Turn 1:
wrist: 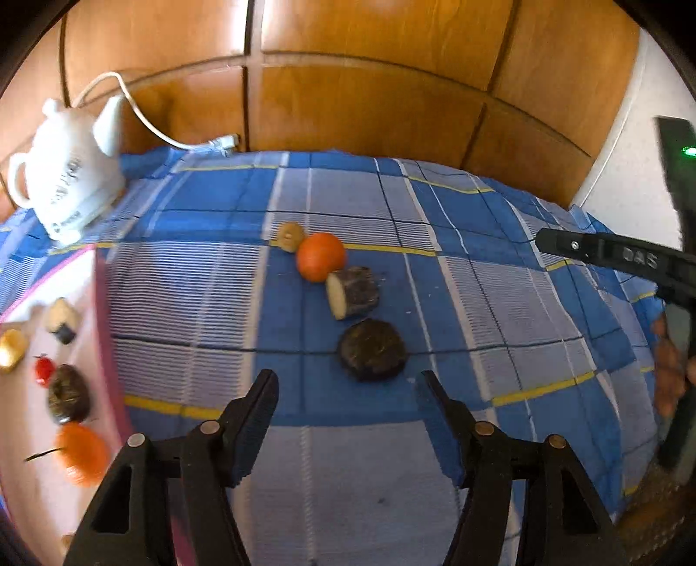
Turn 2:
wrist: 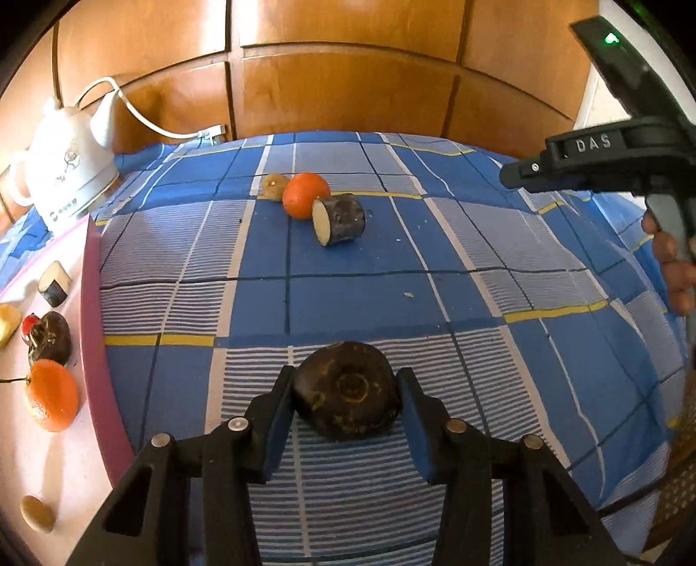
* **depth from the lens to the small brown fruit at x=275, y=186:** 21 cm
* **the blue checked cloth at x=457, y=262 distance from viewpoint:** 19 cm
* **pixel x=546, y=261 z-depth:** 21 cm
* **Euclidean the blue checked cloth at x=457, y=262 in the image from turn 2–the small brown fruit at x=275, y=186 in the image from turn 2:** 16 cm
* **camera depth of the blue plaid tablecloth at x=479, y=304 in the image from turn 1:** 23 cm
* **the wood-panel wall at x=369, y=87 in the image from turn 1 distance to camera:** 30 cm
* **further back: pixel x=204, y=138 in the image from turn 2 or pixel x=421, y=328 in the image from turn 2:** Pixel x=204, y=138 in the image from turn 2
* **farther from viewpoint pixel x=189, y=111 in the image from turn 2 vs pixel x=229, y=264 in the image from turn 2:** Pixel x=189, y=111 in the image from turn 2
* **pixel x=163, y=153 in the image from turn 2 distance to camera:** 33 cm
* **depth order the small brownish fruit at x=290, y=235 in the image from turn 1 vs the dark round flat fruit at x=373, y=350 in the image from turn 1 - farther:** The small brownish fruit
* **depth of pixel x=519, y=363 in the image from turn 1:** 20 cm
